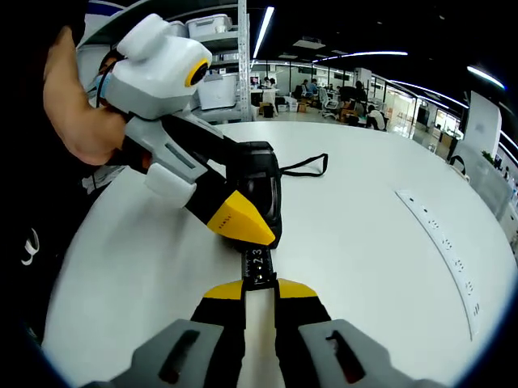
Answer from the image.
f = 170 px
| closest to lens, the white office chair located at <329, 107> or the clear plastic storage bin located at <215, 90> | The clear plastic storage bin. |
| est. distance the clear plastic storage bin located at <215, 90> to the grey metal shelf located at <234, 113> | 255 millimeters. |
